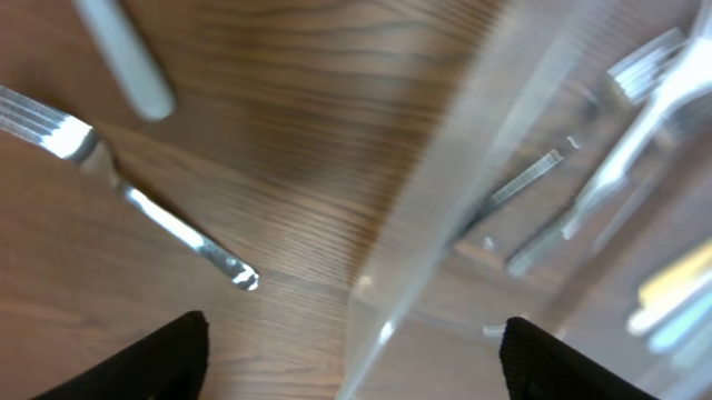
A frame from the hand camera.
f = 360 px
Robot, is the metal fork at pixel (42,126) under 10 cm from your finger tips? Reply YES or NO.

NO

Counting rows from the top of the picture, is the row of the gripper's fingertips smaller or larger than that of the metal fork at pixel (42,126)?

larger

